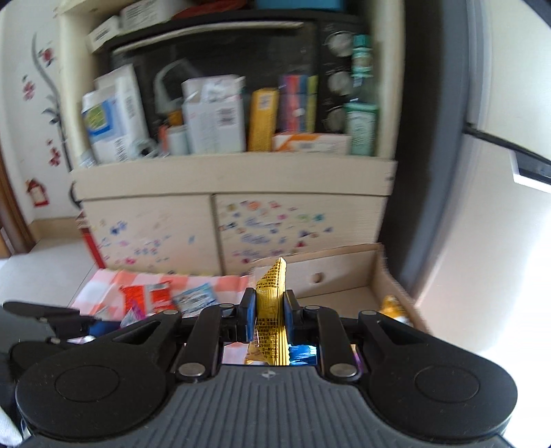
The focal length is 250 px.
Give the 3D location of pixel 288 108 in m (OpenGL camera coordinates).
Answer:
(0.032, 0.200, -0.367)

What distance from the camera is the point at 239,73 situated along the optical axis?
0.347m

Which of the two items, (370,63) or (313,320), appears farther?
(370,63)

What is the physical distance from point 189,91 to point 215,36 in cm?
12.1

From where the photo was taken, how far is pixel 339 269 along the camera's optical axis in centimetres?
36.4

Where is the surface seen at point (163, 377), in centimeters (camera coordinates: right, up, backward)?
(-2.5, -3.4, -5.2)

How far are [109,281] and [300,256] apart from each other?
1.206 ft

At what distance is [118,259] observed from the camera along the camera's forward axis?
45.5 centimetres

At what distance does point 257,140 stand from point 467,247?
34.8 cm

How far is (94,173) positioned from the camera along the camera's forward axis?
351mm

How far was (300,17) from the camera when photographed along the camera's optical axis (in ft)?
0.930

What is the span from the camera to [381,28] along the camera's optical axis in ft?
0.839

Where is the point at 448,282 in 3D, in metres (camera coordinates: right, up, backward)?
(0.287, -0.073, -0.330)

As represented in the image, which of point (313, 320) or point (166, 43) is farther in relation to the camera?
point (166, 43)

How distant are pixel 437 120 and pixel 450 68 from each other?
9.1 centimetres

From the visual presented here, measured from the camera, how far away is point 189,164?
0.347 meters

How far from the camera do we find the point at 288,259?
33.8cm

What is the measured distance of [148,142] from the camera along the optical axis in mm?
363

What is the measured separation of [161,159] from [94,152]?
0.167m

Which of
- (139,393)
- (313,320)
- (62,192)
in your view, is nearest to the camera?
(139,393)

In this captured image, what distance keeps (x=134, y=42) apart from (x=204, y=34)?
4.81 inches

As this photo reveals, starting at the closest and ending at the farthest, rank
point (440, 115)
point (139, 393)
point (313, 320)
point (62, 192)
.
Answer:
point (139, 393) < point (313, 320) < point (440, 115) < point (62, 192)

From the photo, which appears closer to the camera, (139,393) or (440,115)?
(139,393)
